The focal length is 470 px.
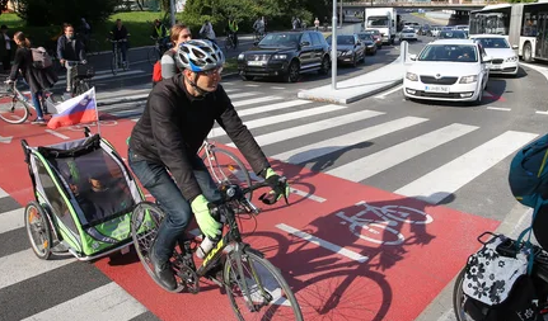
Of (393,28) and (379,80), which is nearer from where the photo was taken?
(379,80)

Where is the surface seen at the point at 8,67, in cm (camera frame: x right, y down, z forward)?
(-814, -286, 1584)

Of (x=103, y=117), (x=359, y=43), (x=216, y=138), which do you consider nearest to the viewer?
(x=216, y=138)

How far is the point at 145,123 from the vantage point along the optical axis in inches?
145

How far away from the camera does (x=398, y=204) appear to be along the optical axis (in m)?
5.62

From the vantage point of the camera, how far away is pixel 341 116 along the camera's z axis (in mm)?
11125

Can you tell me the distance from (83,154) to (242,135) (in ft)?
6.00

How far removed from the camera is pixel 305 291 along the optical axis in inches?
152

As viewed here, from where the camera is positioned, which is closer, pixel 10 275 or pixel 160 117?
pixel 160 117

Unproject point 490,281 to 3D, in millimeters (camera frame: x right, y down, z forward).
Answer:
(1242, 695, 2565)

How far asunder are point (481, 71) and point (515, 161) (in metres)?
10.7

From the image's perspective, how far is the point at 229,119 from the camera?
3686mm

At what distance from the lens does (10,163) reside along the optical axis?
7.81 m

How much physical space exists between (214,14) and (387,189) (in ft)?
153

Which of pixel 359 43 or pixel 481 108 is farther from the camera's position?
pixel 359 43

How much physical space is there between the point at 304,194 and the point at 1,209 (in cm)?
356

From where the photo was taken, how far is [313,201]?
5.86m

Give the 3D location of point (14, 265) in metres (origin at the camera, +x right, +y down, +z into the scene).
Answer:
(-2.34, 0.97, 4.60)

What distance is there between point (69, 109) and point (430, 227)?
4104 mm

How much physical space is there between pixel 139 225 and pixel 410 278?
2.40 meters

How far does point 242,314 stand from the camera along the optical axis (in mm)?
3395

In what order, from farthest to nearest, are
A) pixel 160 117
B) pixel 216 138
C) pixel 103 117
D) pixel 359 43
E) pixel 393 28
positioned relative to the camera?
pixel 393 28 > pixel 359 43 > pixel 103 117 > pixel 216 138 > pixel 160 117

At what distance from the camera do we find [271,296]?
3.10 m
